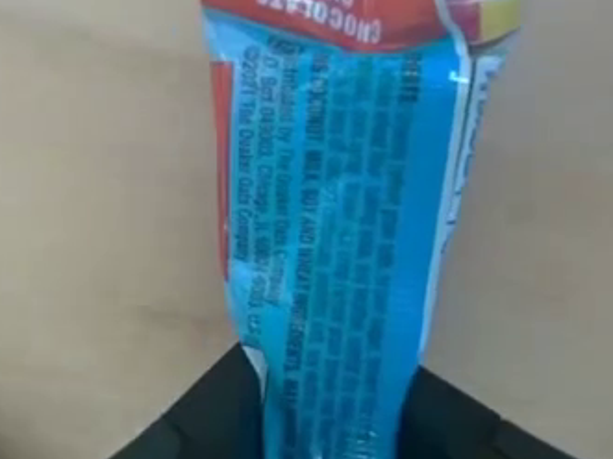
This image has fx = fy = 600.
The blue bar @ (336, 287) is at a depth of 7.6 centimetres.
Of the spot at (547, 34) and the spot at (410, 139), the one with the larger depth is the spot at (547, 34).
Between the spot at (393, 56) and the spot at (182, 215), the one that lies farther from the camera is the spot at (182, 215).
The actual distance between the spot at (182, 215) and the blue bar @ (336, 287) is close to 4.3 centimetres.
The range from the camera to the spot at (358, 60) is 7.1 centimetres.
The z-distance from the camera to the spot at (600, 6) is 10.0 centimetres.
The spot at (45, 67) and the spot at (600, 6) sit about 9.3 centimetres from each other.
The direct distance between the spot at (358, 60) and the spot at (410, 139) works out to 1.1 centimetres.
